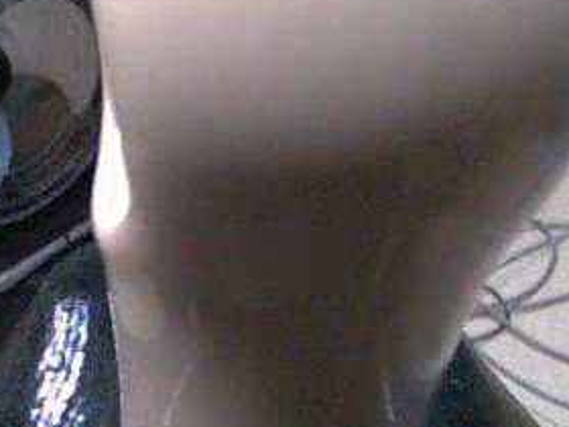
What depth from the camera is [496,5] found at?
0.159 ft

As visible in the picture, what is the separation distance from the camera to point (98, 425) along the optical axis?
0.06 meters

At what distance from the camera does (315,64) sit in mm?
47

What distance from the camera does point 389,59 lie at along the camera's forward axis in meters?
0.05

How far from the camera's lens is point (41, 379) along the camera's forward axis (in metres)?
0.06

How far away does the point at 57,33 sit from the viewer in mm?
1083

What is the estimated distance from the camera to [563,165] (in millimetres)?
61
